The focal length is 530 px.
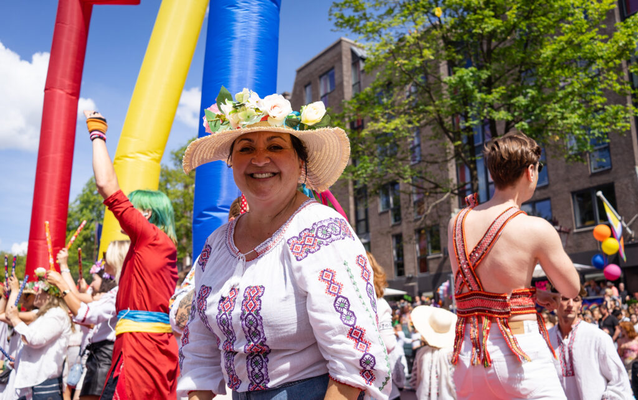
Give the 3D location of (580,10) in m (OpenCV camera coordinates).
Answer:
(6.08, -4.41, 12.22)

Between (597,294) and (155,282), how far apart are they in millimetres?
15475

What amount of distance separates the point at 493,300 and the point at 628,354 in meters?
6.26

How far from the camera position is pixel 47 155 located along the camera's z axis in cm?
694

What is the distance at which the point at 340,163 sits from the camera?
2211 mm

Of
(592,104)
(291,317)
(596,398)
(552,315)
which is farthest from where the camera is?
(592,104)

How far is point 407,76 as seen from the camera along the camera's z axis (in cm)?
1384

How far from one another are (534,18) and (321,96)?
21549mm

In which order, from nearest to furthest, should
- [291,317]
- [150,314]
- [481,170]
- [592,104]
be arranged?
1. [291,317]
2. [150,314]
3. [592,104]
4. [481,170]

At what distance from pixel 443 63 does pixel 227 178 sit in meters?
21.4

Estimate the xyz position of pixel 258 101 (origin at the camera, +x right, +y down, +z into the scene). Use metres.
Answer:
(-0.23, -0.38, 2.01)

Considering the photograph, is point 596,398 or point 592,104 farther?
point 592,104

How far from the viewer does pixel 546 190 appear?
21.1 metres

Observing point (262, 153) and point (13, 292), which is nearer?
point (262, 153)

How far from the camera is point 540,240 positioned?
2.56 m

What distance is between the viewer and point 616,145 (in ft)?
60.5

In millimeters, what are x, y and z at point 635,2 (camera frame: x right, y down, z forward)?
(10916, -6805, 18094)

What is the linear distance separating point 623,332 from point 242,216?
7673 millimetres

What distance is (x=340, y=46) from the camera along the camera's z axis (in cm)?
3170

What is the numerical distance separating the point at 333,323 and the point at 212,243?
75 cm

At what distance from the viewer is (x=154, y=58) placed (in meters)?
6.57

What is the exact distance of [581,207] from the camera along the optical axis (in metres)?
19.9

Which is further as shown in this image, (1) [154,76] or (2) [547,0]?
(2) [547,0]
